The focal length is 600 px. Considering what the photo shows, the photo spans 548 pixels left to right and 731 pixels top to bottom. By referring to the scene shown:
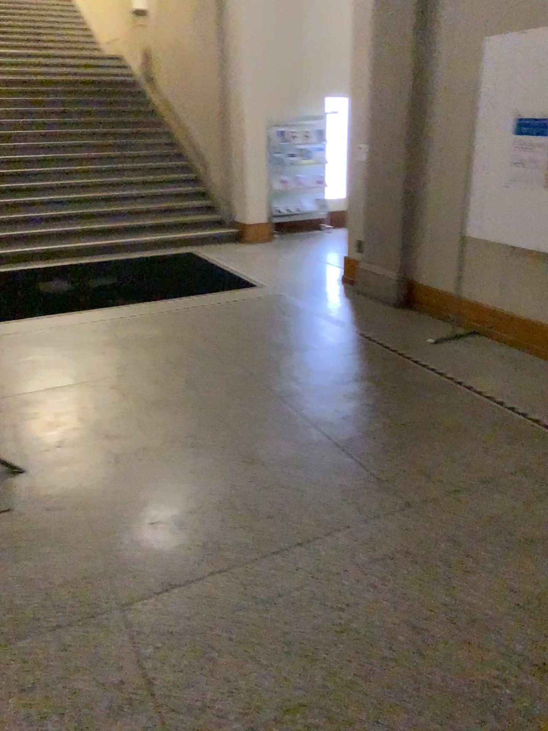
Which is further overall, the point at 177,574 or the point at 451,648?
the point at 177,574

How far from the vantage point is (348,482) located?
2680 millimetres

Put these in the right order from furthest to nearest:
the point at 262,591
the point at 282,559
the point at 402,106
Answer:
the point at 402,106 → the point at 282,559 → the point at 262,591

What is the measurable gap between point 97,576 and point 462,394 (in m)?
2.27

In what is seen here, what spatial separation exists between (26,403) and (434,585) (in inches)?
98.8

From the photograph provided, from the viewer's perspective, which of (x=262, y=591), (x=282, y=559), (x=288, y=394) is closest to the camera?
(x=262, y=591)

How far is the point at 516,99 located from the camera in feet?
11.6

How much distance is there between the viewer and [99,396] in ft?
11.7

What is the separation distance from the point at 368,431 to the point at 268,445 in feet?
1.73

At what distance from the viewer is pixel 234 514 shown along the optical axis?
249 centimetres

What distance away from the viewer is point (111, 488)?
266 cm

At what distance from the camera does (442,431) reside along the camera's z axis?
10.1ft

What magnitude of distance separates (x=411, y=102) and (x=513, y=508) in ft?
11.4

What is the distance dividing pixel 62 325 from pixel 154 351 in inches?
41.9

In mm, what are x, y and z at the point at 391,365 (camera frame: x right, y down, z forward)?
(770, 52, 3941)

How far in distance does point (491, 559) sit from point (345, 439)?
100 cm

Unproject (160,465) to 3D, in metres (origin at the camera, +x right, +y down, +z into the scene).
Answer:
(-0.53, 0.51, 2.84)

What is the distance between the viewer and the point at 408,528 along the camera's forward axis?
2.37m

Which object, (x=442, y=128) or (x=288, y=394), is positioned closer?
(x=288, y=394)

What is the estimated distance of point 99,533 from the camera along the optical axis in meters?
2.36

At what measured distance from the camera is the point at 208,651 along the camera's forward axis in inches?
72.0

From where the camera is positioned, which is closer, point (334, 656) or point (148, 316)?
point (334, 656)

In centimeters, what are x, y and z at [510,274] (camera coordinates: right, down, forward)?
(158, -55, 401)
